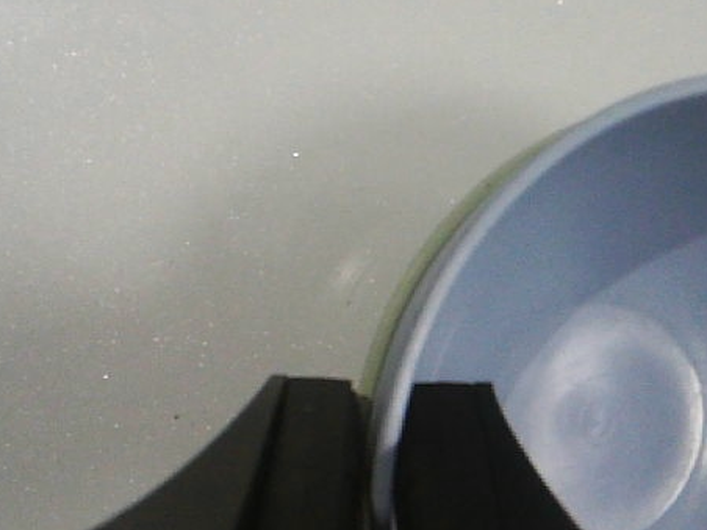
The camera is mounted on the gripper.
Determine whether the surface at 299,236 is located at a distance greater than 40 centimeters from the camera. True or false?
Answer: false
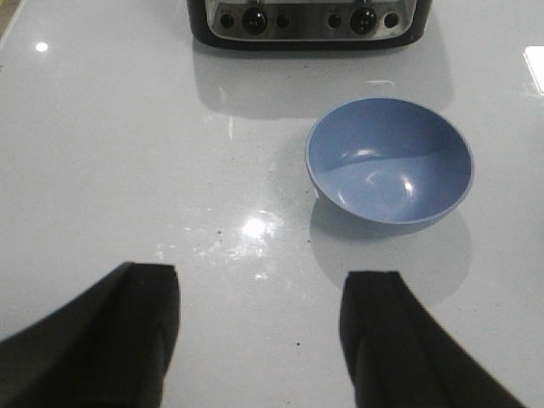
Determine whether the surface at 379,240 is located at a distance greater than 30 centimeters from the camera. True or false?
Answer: true
